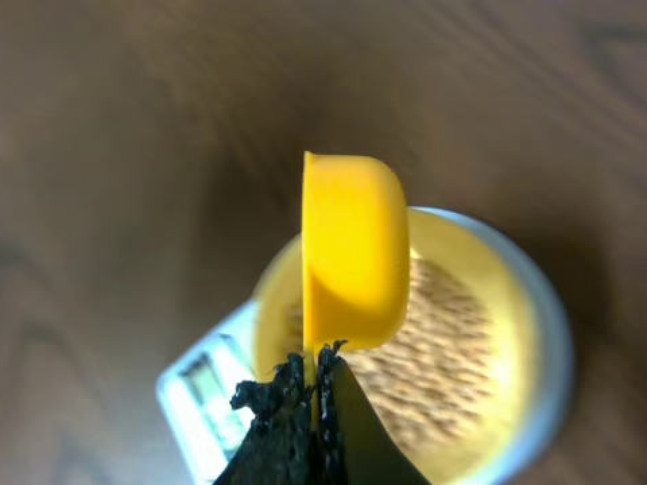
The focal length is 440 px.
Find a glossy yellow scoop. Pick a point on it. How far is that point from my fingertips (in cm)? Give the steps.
Where the fingertips would meet: at (299, 400), depth ≈ 9.5 cm
Glossy yellow scoop: at (353, 204), depth ≈ 11.7 cm
Ahead = object depth − fingertip depth = 11.7 − 9.5 = 2.2 cm
Right of the fingertips ≈ 1.5 cm
Down from the fingertips ≈ -4.5 cm
Straight-line distance = √(ahead² + right² + down²) = √(2.2² + 1.5² + (-4.5)²) = 5.2 cm
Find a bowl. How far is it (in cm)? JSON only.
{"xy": [456, 241], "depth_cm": 19.5}
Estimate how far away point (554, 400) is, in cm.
20.3
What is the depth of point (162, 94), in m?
0.42
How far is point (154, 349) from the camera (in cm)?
31.4
